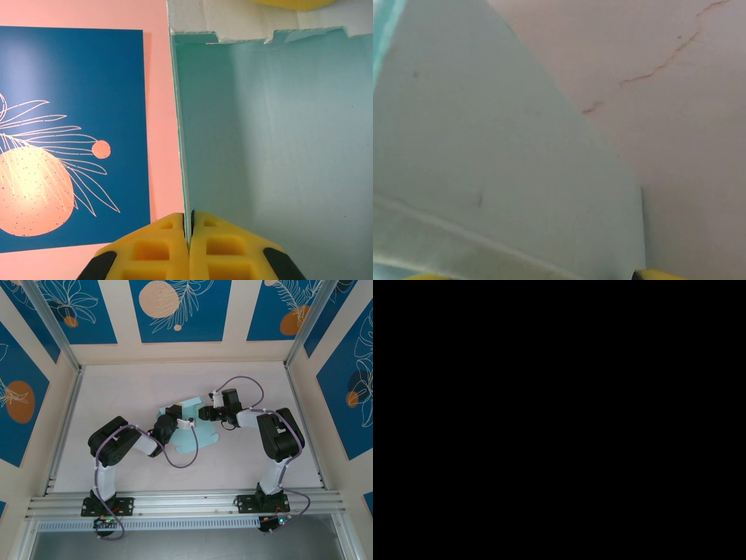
the thin crack at (x=696, y=21) distance to camera	135 mm.
the spot at pixel (x=607, y=121) depth from viewpoint	141 mm.
farthest of the spot at pixel (x=414, y=233) and the spot at pixel (x=666, y=95)	The spot at pixel (x=666, y=95).
the spot at pixel (x=517, y=270) depth estimate	63 mm.
the spot at pixel (x=727, y=240) depth	110 mm.
the spot at pixel (x=615, y=221) distance to camera	101 mm.
the spot at pixel (x=615, y=267)–the spot at pixel (x=607, y=121) distance	60 mm.
